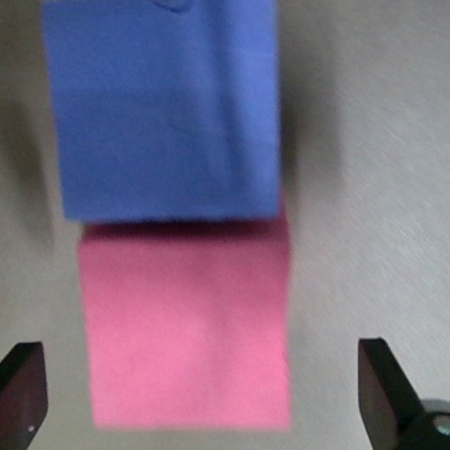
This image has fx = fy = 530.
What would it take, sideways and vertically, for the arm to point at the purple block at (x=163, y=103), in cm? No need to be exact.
Move 1 cm to the left and 8 cm up.
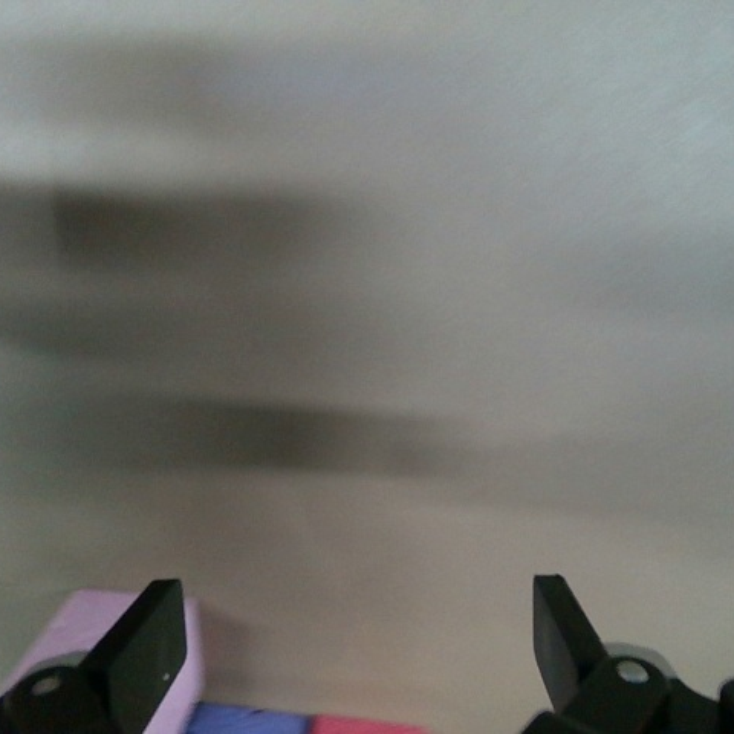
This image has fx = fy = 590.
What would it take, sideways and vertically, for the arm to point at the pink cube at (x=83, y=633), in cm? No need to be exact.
Move 14 cm to the left and 8 cm down.
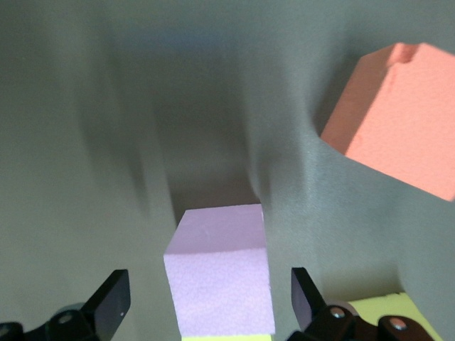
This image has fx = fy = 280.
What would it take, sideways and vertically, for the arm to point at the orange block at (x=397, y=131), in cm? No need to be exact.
Move 9 cm to the right and 8 cm up.
